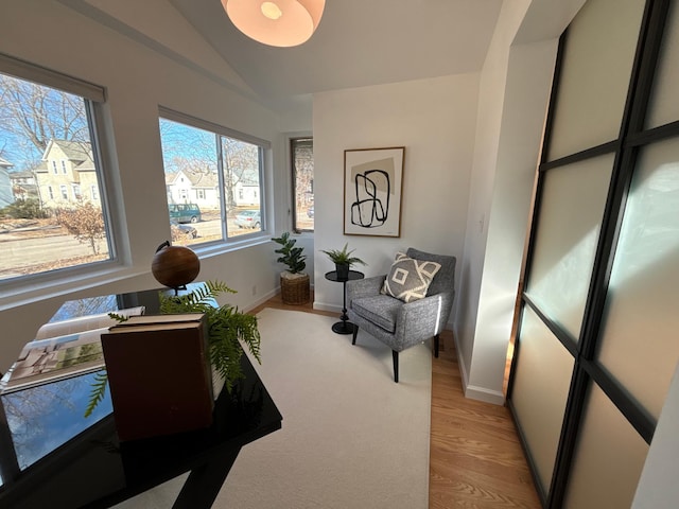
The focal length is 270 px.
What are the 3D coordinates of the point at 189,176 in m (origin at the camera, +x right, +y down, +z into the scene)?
(-1.49, -0.77, 2.65)

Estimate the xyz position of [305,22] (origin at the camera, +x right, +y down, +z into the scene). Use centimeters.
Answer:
(-15, -104, 119)

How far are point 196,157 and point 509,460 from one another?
11.2ft

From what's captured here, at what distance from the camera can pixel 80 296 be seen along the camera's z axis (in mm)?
1689

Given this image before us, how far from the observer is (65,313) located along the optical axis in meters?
1.35

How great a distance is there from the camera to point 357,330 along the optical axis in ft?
8.25

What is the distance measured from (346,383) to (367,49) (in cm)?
276

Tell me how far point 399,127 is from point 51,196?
279 centimetres

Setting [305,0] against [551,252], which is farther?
[551,252]

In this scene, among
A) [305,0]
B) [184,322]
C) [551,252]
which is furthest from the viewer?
[551,252]

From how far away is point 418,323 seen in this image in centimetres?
204

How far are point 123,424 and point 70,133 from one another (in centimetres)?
202

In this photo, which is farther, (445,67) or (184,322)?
(445,67)

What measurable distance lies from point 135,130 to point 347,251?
2.18 m

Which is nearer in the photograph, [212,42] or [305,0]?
[305,0]

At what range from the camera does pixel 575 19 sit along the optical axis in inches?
50.0

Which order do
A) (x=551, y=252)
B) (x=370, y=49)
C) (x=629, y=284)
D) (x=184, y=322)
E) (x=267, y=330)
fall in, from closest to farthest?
1. (x=184, y=322)
2. (x=629, y=284)
3. (x=551, y=252)
4. (x=370, y=49)
5. (x=267, y=330)

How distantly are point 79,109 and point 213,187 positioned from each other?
1260 mm

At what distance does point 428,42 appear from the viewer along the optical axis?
7.11 ft

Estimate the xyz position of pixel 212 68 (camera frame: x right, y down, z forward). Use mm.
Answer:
(-1161, -1705, 2441)

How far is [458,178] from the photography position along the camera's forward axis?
2.64m

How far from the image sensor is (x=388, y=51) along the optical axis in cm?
229

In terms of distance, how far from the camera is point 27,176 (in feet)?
5.05
